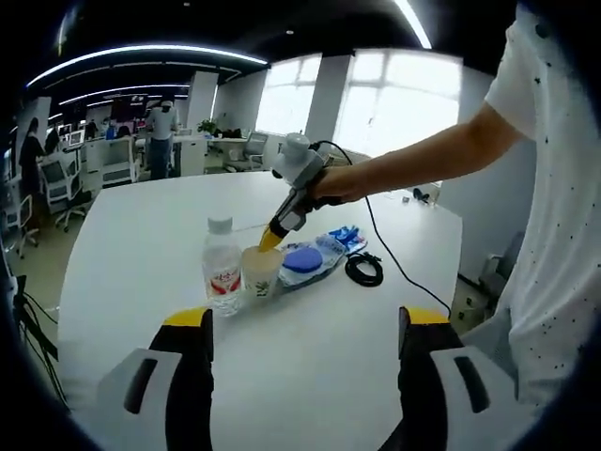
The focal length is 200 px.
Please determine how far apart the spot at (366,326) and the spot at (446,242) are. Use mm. About 737 mm
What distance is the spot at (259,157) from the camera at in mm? About 2977 mm
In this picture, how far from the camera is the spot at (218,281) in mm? About 241 mm
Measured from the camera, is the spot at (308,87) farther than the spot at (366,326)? Yes
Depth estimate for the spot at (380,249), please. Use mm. About 607 mm
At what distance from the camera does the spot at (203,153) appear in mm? About 2747 mm
